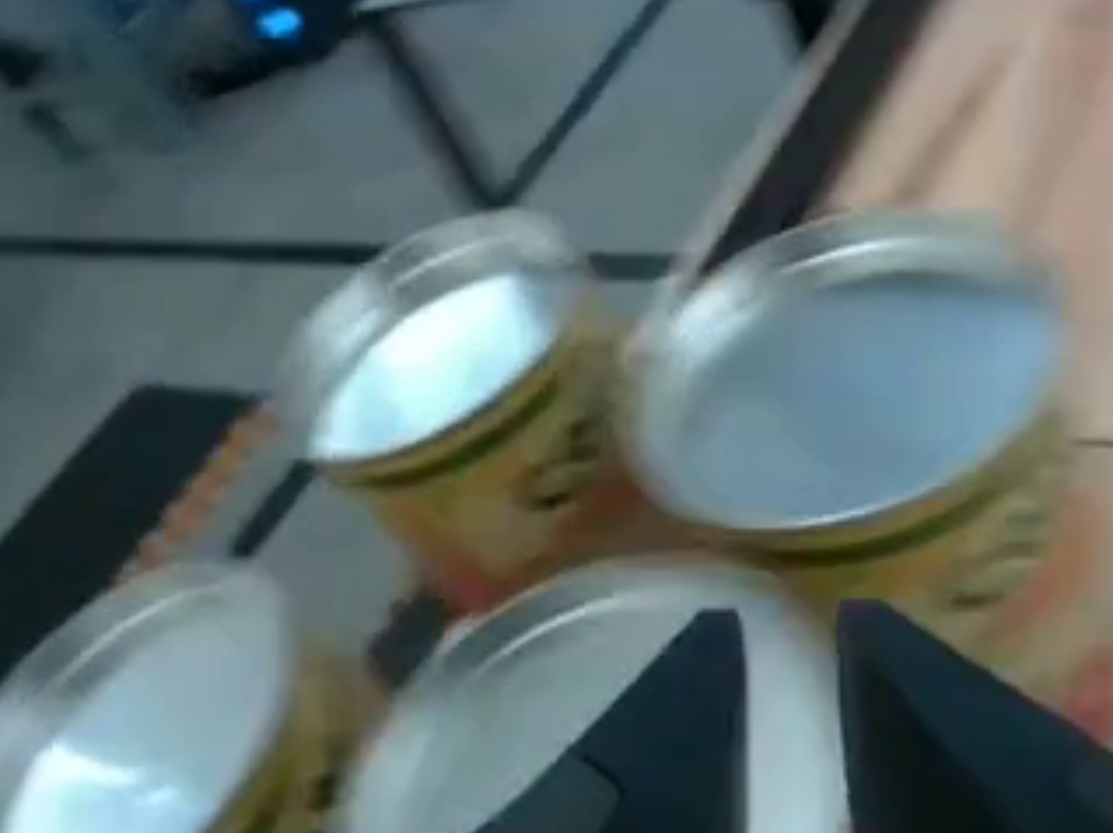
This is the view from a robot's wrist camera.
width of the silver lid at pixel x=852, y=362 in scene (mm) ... 68
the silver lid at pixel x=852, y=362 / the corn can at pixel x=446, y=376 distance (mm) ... 81
